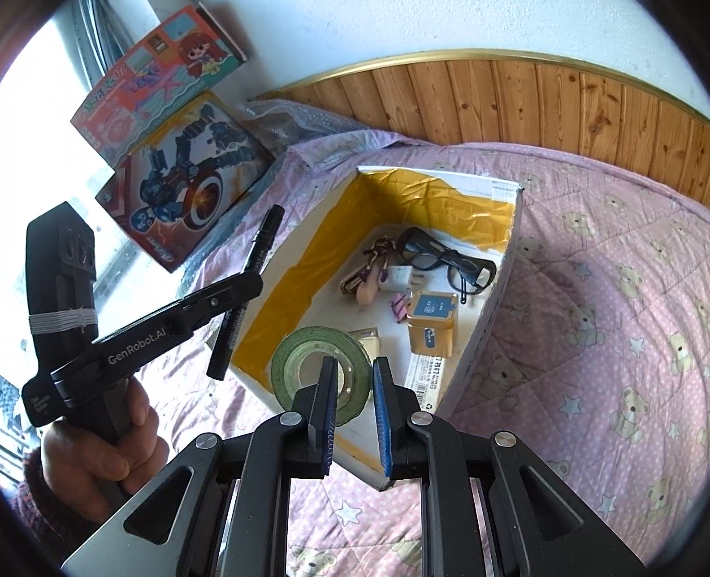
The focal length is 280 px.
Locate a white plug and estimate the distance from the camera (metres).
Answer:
(400, 279), 0.348 metres

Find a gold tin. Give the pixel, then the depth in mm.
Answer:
(431,319), 256 mm

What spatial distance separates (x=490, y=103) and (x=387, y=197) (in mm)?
347

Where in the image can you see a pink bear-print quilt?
[601, 248]

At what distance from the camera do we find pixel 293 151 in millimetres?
647

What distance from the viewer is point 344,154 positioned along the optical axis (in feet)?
2.090

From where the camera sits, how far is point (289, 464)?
0.064 metres

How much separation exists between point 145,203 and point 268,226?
2.008ft

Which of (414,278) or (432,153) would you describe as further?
(432,153)

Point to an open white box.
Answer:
(478, 319)

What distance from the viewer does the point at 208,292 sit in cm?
15.0

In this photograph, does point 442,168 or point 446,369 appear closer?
point 446,369

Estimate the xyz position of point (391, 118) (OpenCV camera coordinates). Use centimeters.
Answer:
(9.1, -42.0, 58.7)

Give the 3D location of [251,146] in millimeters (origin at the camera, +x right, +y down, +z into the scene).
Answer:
(-295, -409, 681)

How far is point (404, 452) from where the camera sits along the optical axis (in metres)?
0.069

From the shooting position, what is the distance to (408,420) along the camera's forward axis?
3.10 inches

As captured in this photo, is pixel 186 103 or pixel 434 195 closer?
pixel 434 195

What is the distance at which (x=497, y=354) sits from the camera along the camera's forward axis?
0.267 meters

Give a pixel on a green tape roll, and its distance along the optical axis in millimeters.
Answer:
(310, 355), 131 millimeters

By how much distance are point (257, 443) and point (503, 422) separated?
0.251 meters

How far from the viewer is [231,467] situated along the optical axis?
60mm

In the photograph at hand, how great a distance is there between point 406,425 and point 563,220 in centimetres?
43.3
